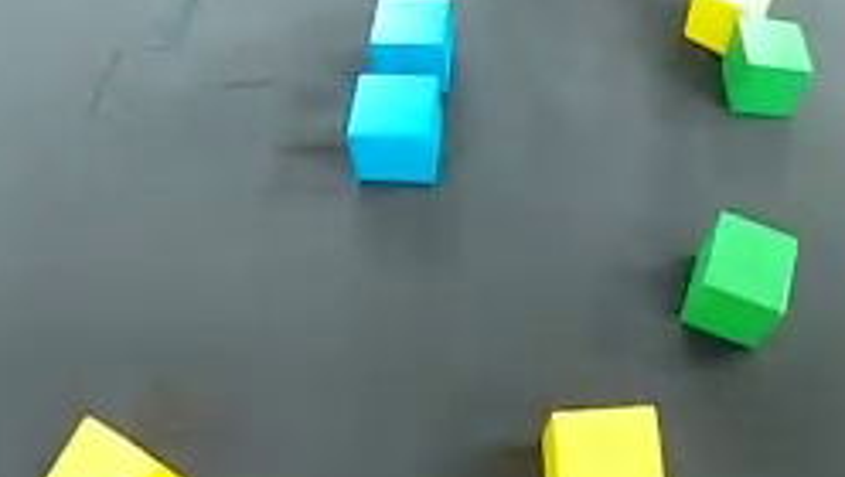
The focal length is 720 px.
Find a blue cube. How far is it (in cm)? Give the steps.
Position in the image: (396, 117)
Endpoints: (395, 76), (395, 182)
Span in the image = 182 − 76 = 106 px
Actual span ≈ 3.9 cm
Depth = focal length × actual span / span in the image = 720 × 3.9 / 106 = 26.5 cm
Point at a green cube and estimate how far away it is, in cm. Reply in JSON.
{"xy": [744, 264], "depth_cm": 22.0}
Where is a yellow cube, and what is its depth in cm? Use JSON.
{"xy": [601, 451], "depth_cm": 19.4}
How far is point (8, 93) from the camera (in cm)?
31.1
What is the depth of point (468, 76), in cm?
29.9
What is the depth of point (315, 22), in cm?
32.0
